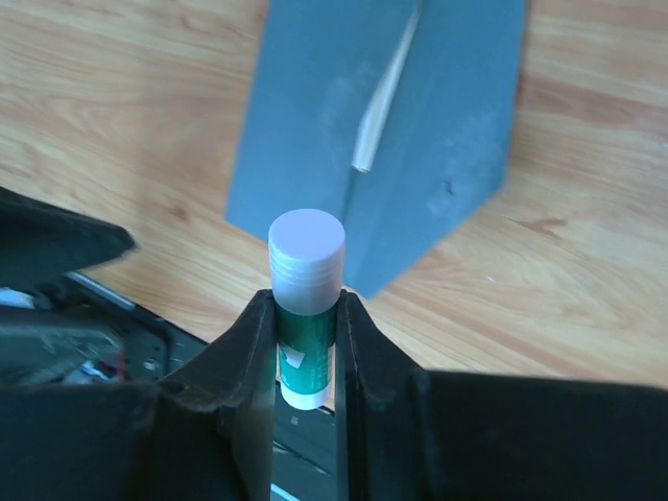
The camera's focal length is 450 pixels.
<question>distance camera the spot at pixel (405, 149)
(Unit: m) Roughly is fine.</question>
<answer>Around 0.26 meters.</answer>
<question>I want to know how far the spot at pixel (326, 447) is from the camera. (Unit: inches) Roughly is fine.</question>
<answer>I'd estimate 15 inches.</answer>
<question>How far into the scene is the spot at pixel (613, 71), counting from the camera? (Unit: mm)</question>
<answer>I'd say 214 millimeters.</answer>
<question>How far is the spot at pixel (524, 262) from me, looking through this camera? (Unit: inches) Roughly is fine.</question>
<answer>Somewhere near 10 inches.</answer>
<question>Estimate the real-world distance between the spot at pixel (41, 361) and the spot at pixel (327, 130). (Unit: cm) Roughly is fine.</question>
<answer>About 20 centimeters apart.</answer>
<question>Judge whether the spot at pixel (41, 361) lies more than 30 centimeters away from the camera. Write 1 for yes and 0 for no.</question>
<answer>0</answer>
